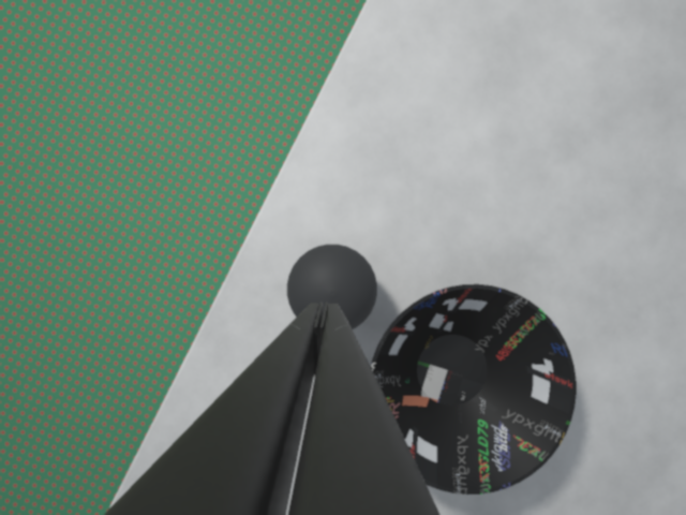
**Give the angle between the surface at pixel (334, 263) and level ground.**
37°

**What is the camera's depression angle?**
88°

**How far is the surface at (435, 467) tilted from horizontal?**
52°

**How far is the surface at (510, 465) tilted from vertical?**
37°

